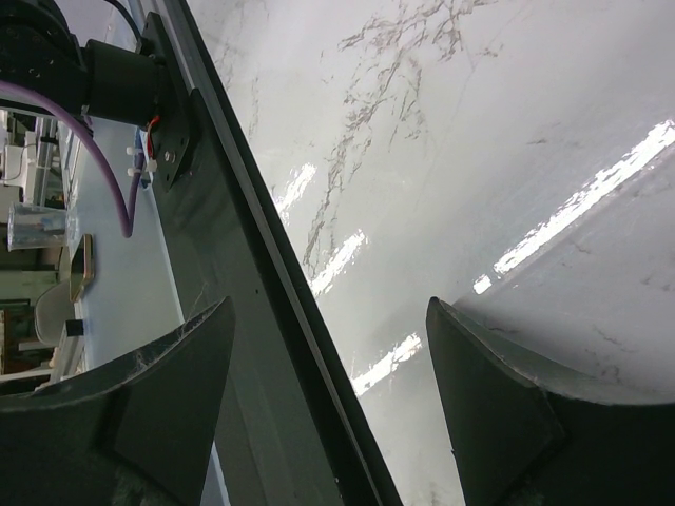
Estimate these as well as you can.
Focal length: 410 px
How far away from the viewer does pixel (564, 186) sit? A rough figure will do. It's 0.12 m away.
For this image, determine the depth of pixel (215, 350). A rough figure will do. Depth: 0.12 m.
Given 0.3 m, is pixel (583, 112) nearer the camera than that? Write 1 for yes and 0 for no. 1
